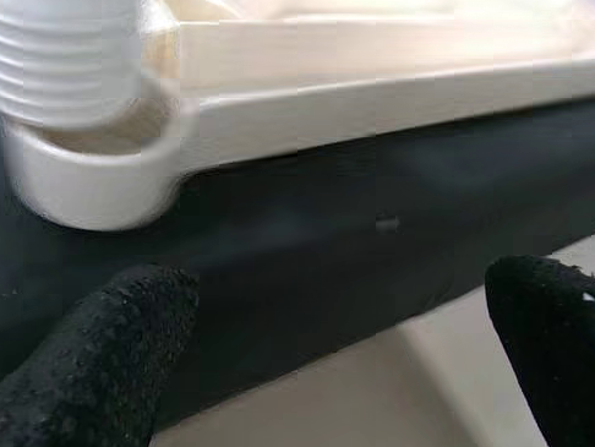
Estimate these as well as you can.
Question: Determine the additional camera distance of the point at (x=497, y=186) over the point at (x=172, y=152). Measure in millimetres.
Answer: About 102 mm

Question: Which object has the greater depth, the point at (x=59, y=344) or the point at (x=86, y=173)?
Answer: The point at (x=86, y=173)

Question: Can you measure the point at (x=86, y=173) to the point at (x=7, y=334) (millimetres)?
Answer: About 53 mm

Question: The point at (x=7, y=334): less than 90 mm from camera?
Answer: No

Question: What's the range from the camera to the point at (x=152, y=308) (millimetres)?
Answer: About 81 mm

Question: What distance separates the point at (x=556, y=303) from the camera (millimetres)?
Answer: About 78 mm

